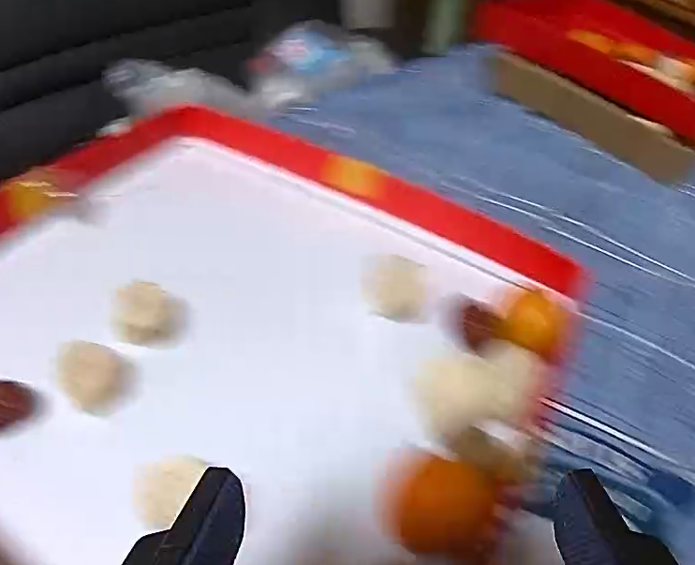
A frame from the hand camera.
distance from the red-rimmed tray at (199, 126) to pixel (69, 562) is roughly 270 millimetres
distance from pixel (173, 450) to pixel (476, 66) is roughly 501 millimetres
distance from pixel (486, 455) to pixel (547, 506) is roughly 37 millimetres
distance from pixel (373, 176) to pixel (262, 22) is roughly 993 millimetres
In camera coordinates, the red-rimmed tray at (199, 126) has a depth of 349 millimetres.
